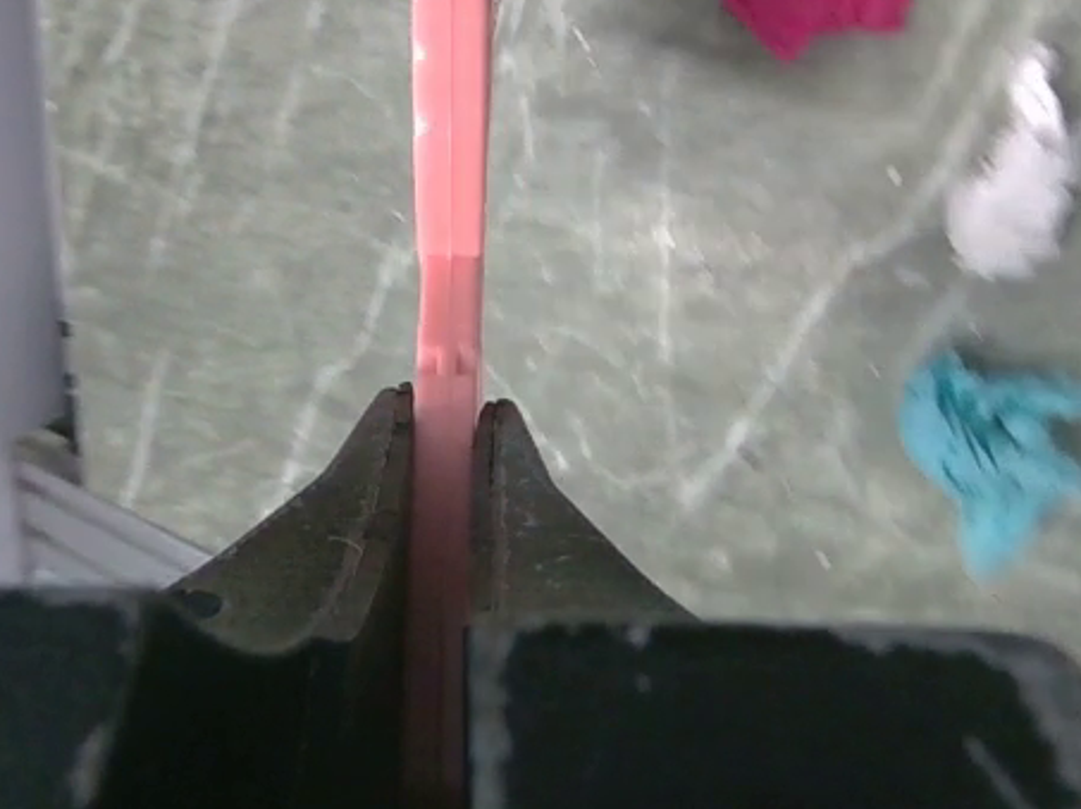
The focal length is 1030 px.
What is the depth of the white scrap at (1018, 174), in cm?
26.0
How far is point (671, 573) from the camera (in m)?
0.359
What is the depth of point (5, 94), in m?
0.472
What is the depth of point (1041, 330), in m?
0.274
